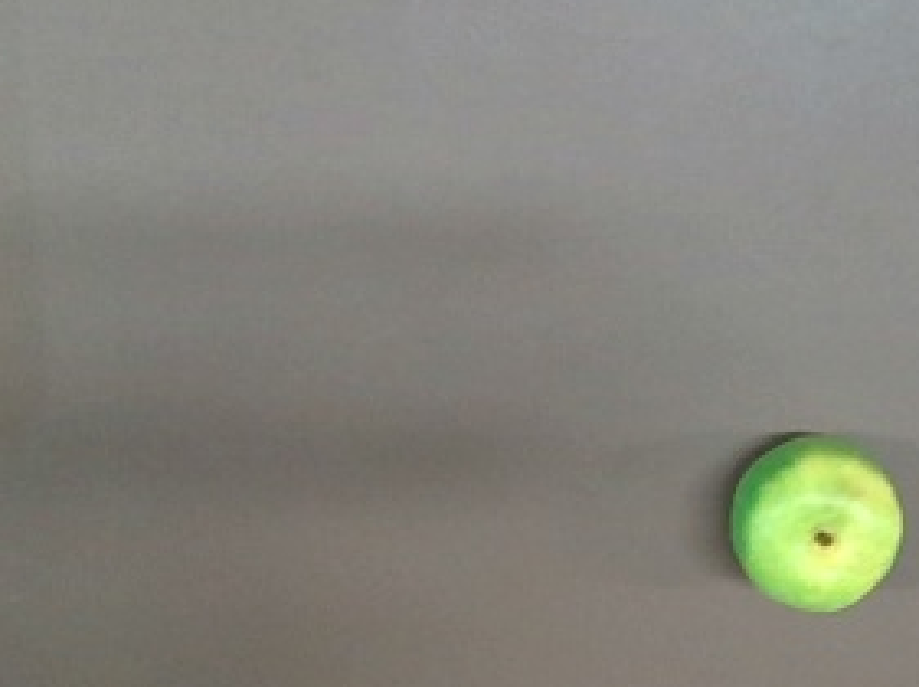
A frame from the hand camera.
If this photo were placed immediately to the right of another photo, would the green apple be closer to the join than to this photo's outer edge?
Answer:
No
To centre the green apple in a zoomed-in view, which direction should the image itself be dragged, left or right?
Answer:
Left
